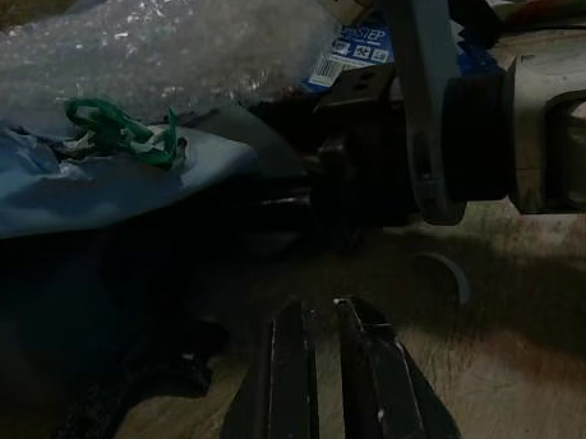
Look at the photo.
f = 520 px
closest to cam between the small green scrap at (121, 132) and the pale blue plastic bag at (12, 178)?
=> the pale blue plastic bag
Estimate the camera's range to the spot at (287, 406). Say it as you would aloud.
=> seventy-three millimetres
Which has the larger depth value, the spot at (337, 68) or the spot at (461, 101)?
=> the spot at (337, 68)
Which is the closer of the two, the spot at (91, 26) or the spot at (120, 184)?
=> the spot at (120, 184)
Depth to the spot at (555, 280), please. Say it as you would aloud.
=> two hundred thirty-six millimetres
Quick one: depth of the spot at (199, 27)? Say it as you would aloud.
=> two hundred twenty-nine millimetres
